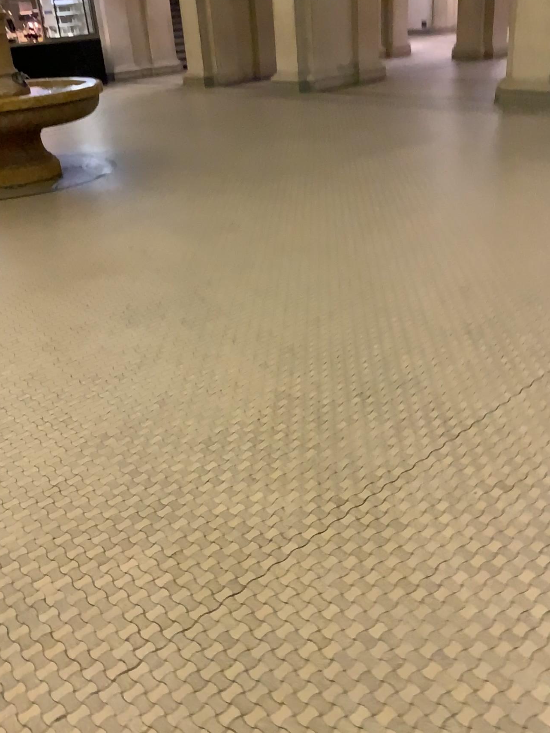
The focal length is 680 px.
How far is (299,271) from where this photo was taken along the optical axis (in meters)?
3.81

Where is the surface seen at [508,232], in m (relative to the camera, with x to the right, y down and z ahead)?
(1.43, -0.82, 4.15)

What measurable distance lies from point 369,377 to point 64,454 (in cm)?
118

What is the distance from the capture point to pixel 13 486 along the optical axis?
225cm

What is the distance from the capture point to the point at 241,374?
281cm

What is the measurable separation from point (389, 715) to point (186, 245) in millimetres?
3388

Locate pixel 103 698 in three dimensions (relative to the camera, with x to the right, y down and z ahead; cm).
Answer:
(-38, 74, 153)

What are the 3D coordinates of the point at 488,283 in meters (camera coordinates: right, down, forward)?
(1.09, -0.42, 3.47)

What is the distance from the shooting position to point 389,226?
441 cm

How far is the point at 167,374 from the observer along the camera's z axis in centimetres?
286

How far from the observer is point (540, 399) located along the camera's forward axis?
8.06ft

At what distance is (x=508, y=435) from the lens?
2.28 meters

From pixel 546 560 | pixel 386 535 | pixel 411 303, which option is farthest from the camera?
pixel 411 303

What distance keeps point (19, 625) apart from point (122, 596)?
0.84ft

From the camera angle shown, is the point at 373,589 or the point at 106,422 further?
the point at 106,422

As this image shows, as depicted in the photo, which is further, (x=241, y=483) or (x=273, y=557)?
(x=241, y=483)

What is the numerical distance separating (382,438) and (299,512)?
452 millimetres

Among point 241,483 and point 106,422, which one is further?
point 106,422

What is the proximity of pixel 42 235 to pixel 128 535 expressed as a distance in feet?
11.1

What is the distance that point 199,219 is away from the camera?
4.84 metres

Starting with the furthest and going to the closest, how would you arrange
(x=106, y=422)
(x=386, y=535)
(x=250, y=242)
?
1. (x=250, y=242)
2. (x=106, y=422)
3. (x=386, y=535)

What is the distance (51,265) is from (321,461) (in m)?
2.71

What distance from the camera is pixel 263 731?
144cm
